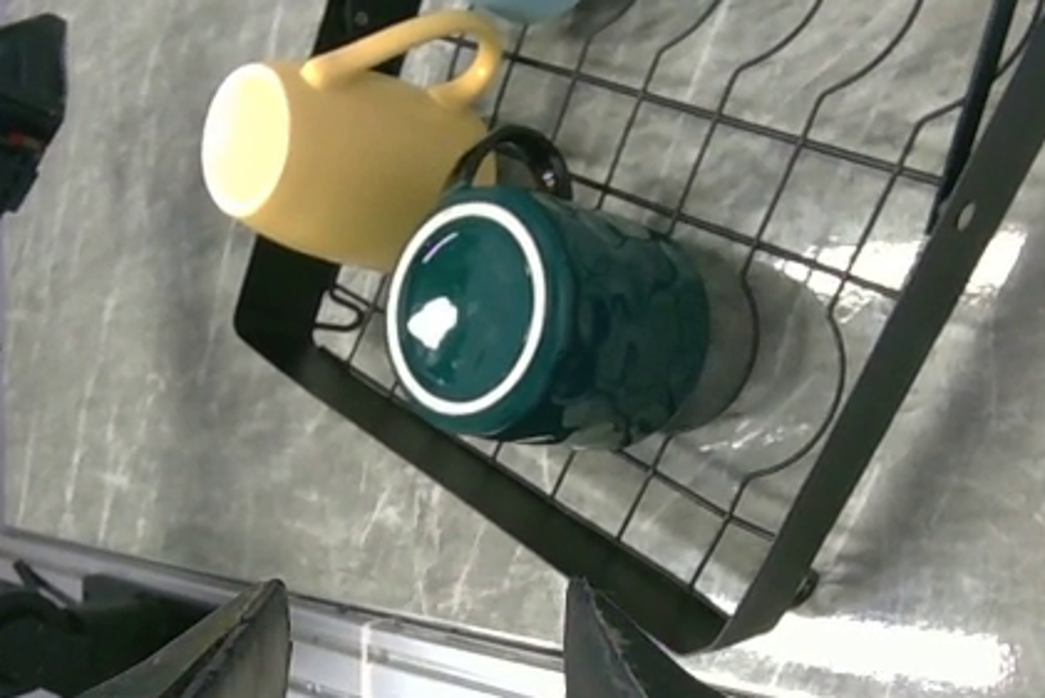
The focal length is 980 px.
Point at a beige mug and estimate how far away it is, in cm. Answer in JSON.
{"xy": [328, 155], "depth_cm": 36.5}
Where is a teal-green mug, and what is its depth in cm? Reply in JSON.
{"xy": [549, 319], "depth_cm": 29.7}
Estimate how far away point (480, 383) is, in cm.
31.3
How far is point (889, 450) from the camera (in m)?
0.34
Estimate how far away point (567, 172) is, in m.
0.38
